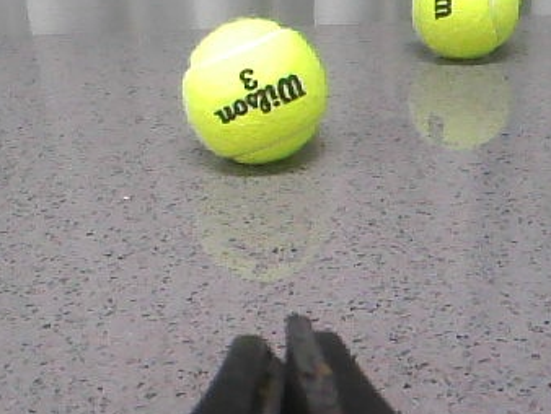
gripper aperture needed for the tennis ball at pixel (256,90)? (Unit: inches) About 2.6 in.
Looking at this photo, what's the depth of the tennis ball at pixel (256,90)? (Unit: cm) About 35.6 cm.
